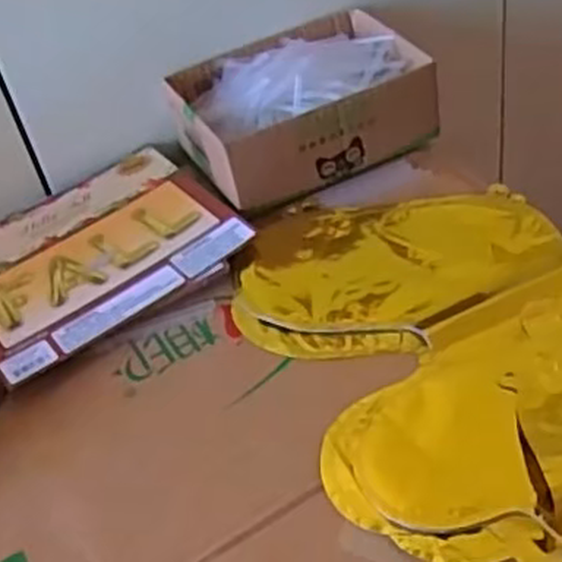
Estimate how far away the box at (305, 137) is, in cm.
68.0
